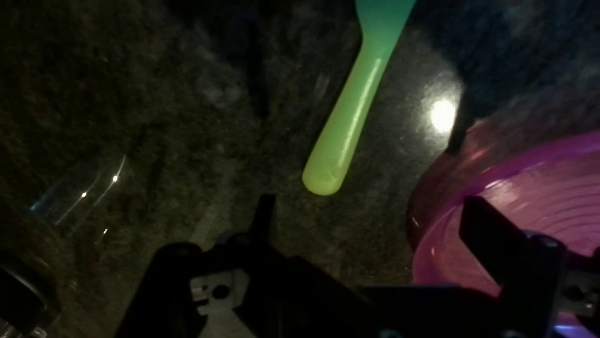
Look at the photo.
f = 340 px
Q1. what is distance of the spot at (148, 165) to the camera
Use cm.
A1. 22.3

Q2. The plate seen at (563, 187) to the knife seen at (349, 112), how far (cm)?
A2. 11.1

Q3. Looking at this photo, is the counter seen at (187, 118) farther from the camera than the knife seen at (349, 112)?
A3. yes

